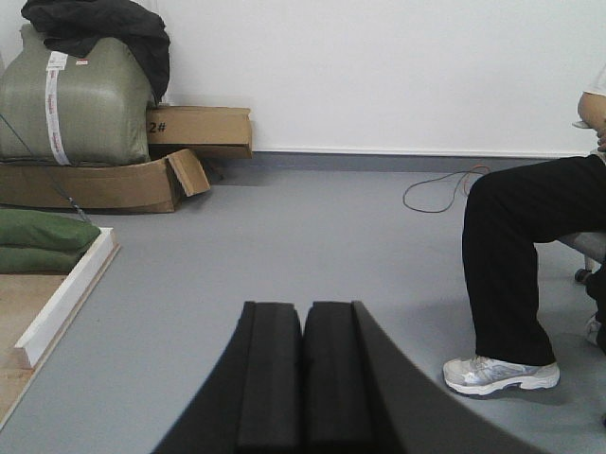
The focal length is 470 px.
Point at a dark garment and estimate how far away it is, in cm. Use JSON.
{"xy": [521, 207], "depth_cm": 116.6}
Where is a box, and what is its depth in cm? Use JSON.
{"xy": [213, 131], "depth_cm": 221.6}
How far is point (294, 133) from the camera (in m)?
2.515
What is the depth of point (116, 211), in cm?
211.3
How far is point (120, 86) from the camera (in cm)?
198.3
